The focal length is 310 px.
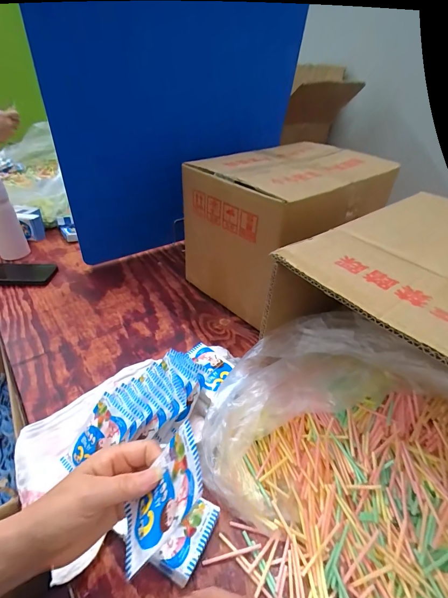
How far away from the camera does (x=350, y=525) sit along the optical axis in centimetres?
33.1

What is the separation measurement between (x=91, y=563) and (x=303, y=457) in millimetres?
260

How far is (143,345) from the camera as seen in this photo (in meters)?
0.566

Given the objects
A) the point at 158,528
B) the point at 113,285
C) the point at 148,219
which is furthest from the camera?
the point at 148,219

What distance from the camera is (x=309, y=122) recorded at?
3.430 feet

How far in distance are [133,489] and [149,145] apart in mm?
478

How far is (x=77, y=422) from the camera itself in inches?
17.33

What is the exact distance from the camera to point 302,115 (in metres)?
1.009

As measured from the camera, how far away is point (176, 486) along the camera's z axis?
24.1cm

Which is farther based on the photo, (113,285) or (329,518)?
(113,285)

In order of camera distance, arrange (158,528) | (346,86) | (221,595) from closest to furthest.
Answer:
(158,528) < (221,595) < (346,86)

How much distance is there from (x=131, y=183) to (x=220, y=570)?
0.658 meters

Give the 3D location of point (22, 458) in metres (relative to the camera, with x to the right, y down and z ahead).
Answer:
(-0.257, 0.203, 0.390)

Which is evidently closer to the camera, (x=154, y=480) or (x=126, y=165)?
(x=154, y=480)

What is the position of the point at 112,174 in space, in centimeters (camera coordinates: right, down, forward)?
(-22.3, -25.0, 61.4)

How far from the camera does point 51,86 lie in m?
0.379

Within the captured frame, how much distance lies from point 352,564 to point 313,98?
1.114 metres

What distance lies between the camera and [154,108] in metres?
0.367

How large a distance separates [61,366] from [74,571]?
0.971 feet

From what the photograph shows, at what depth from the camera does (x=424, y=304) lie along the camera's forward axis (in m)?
0.282

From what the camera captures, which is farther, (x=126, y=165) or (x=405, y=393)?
(x=126, y=165)

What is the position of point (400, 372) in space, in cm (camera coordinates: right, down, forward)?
(21.5, 9.0, 37.3)

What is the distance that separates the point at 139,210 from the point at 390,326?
0.677 m
